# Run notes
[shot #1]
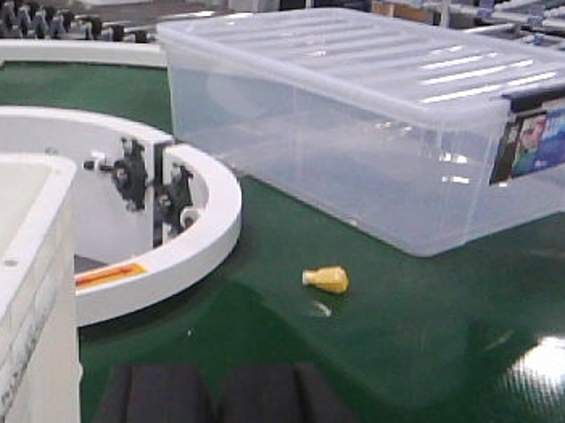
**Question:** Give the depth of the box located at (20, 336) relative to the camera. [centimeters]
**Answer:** 33.9

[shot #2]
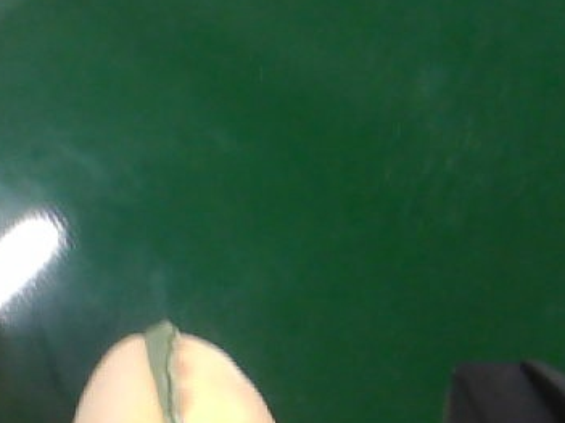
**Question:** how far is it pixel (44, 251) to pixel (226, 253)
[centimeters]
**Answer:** 9.0

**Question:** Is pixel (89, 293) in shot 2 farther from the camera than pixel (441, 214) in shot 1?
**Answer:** No

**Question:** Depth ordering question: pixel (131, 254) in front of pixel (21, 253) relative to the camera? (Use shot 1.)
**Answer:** No

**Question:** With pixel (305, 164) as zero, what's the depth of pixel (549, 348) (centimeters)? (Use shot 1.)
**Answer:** -27.8

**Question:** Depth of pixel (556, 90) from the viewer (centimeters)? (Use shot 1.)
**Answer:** 88.2

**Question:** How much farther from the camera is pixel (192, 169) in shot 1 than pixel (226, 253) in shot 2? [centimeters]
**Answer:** 64.8

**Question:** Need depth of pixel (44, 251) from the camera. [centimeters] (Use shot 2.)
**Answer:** 38.5

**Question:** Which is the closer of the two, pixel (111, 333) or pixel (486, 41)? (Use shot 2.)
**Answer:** pixel (111, 333)

